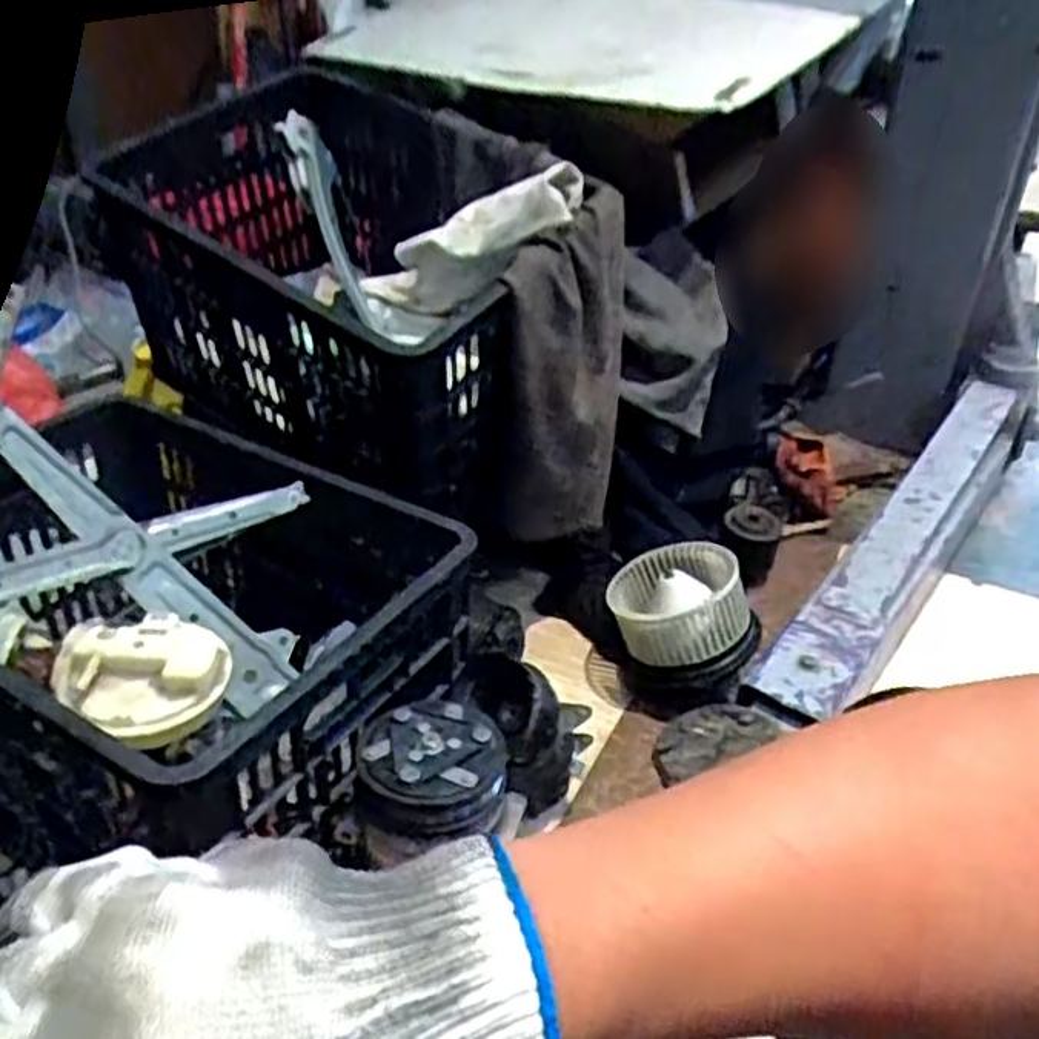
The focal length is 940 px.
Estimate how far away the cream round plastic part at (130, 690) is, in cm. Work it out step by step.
Edge pixels: (49, 680), (231, 679)
True size ~ 13.4 cm
Size in the image = sqrt((231 - 49)**2 + (680 - 679)**2) = 182 px
Depth = focal length * true size / size in the image = 940 * 13.4 / 182 = 69.2 cm
